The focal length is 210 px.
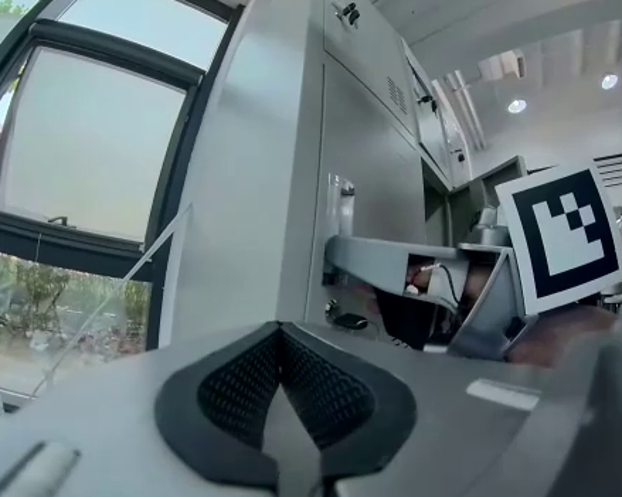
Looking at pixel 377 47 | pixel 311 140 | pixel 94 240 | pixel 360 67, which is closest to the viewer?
pixel 311 140

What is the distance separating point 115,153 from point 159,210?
13.17 inches

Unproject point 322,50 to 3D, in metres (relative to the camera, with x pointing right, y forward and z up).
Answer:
(0.023, 0.206, 0.250)

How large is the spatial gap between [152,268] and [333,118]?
752mm

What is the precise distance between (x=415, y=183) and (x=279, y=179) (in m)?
0.294

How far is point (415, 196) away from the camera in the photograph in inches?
14.20

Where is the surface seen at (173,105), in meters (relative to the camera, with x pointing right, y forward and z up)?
(-0.615, 0.716, 0.647)

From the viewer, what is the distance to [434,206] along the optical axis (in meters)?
0.617

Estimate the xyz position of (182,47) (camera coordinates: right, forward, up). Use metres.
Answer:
(-0.632, 0.680, 1.022)

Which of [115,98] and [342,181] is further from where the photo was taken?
[115,98]

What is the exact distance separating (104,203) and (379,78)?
3.242ft

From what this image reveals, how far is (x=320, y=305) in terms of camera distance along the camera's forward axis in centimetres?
19.2

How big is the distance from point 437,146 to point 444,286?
0.557 m

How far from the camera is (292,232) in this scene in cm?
17.1

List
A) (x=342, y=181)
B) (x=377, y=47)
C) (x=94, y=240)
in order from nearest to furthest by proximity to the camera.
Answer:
1. (x=342, y=181)
2. (x=377, y=47)
3. (x=94, y=240)

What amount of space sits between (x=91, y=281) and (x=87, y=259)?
17.5 cm

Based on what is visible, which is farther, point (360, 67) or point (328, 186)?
point (360, 67)

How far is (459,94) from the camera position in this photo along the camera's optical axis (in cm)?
375.0

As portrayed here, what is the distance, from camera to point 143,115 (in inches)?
25.19

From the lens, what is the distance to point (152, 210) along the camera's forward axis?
0.668 metres

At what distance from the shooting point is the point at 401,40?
456mm

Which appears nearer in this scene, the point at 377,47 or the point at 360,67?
the point at 360,67

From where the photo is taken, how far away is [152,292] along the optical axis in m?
0.623
